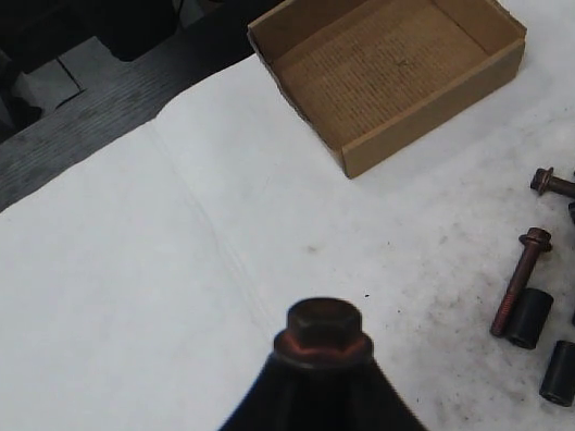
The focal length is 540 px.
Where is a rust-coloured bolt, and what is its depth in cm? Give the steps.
Position in the image: (535, 242)
Edges: (496, 312), (543, 229)
Span in the image = sqrt((543 - 496)^2 + (312 - 229)^2) = 95 px
Actual span: about 5.9 cm
Distance = focal length * actual span / span in the image = 540 * 5.9 / 95 = 33.5 cm
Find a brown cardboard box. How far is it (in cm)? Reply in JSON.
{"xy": [376, 71], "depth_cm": 43.7}
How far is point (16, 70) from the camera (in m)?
1.651
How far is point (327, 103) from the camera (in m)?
0.435
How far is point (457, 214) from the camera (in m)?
0.374
